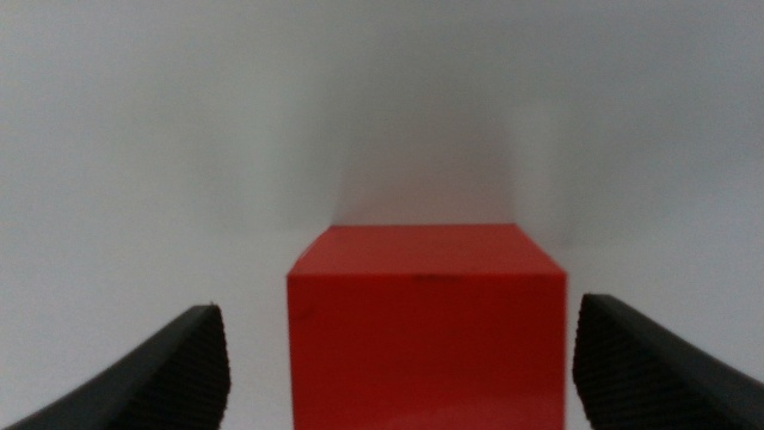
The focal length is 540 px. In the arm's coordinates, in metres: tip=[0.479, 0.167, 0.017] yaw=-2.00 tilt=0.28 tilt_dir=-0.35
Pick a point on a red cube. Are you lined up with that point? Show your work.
Red cube: pixel (427, 302)
Where the gripper would land: (407, 363)
Gap right in the picture: about 0.003 m
Gap up in the picture: about 0.017 m
Picture right, in the arm's axes = (cos(yaw), sin(yaw)) = (cos(-2.00), sin(-2.00)) = (-0.416, -0.909)
Picture up, in the arm's axes = (-sin(yaw), cos(yaw)) = (0.909, -0.416)
Move = gap right * picture right + gap up * picture up = 0.003 * (-0.416, -0.909) + 0.017 * (0.909, -0.416) = (0.014, -0.010) m
Target = tip + move = (0.479, 0.167) + (0.014, -0.010) = (0.493, 0.157) m
Length of the move = sqrt(0.014^2 + (-0.010)^2) = 0.017 m
Lined up (within 0.02 m)? 0.017 < 0.02, so yes
